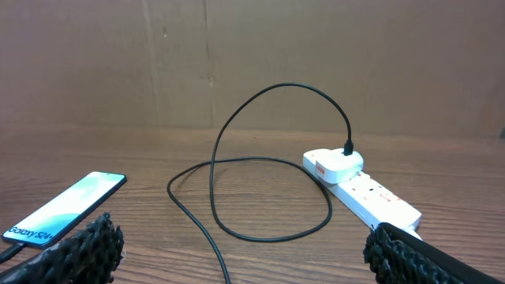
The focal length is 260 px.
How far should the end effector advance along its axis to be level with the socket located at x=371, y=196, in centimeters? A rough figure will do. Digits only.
22
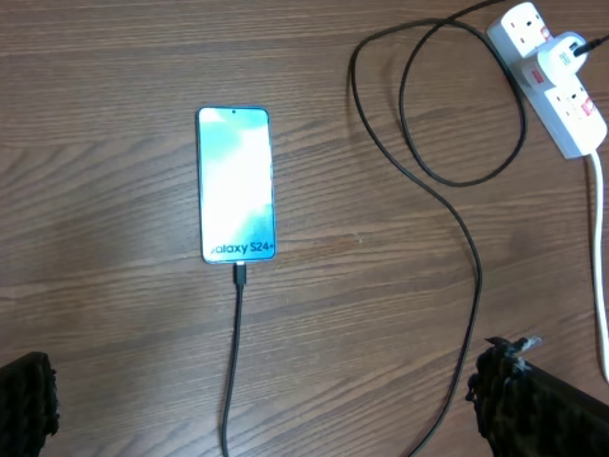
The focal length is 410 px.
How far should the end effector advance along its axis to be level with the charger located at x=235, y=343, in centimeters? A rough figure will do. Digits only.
25
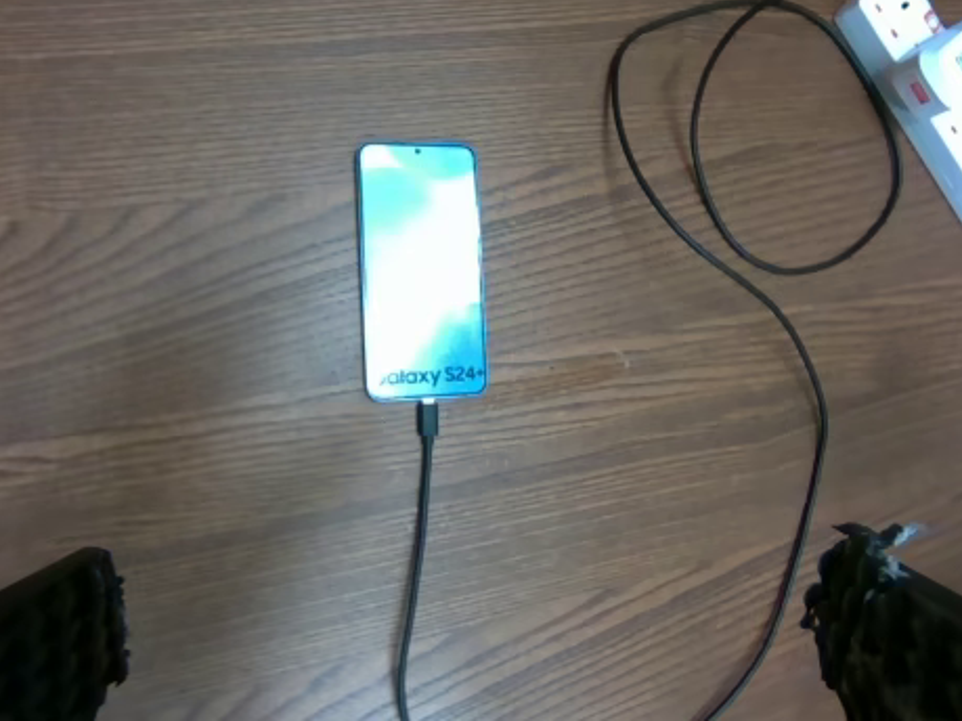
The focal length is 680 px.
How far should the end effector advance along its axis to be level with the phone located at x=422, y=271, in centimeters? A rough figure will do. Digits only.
33
